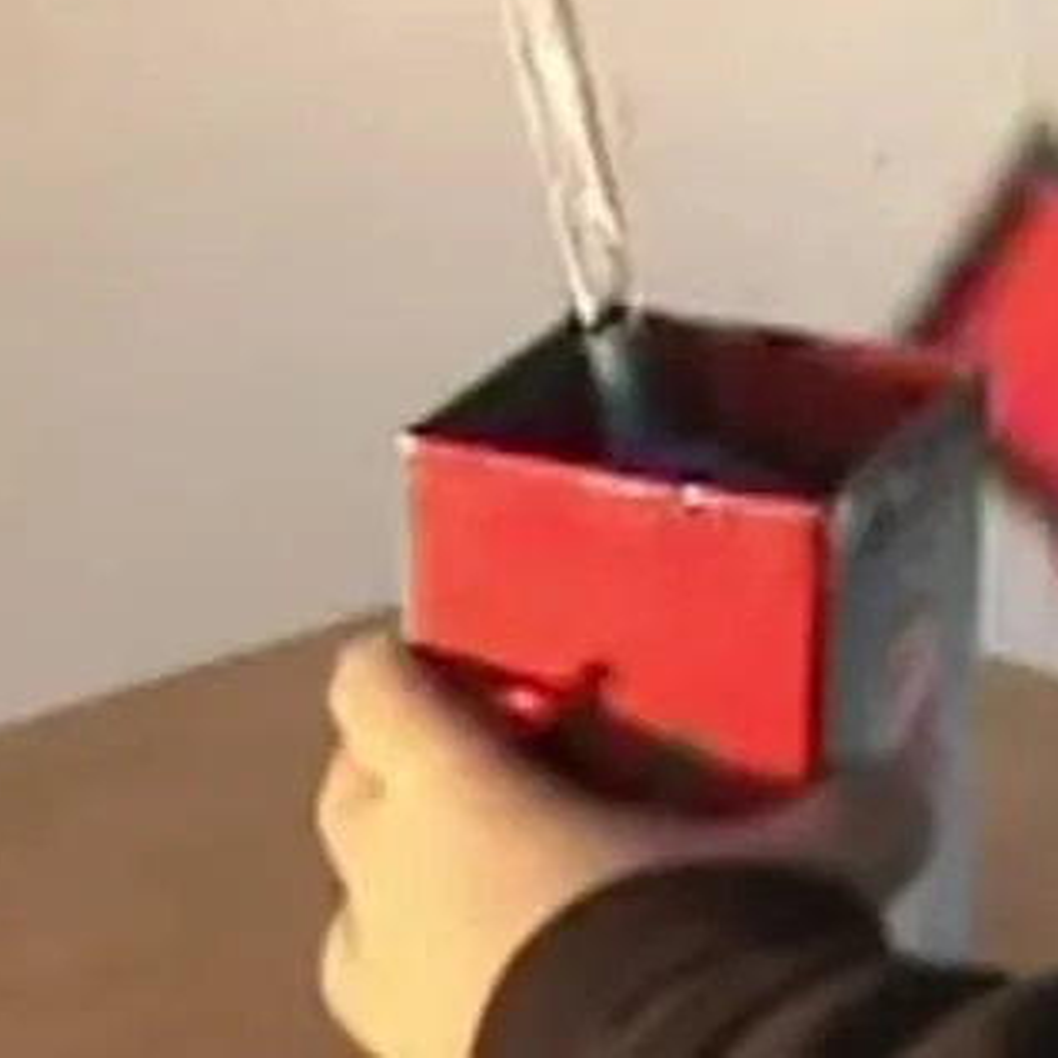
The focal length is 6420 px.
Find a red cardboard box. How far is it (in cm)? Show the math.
Location: (716, 577)
Edges: (410, 470), (976, 657)
Span in pixels = √((976 − 410)² + (657 − 470)²) = 596 px
Physical span ≈ 10.5 cm
Depth = focal length × physical span ÷ span in pixels = 6420 × 10.5 ÷ 596 = 113.1 cm
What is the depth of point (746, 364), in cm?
118.3
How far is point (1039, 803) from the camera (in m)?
1.33
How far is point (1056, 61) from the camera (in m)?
1.79
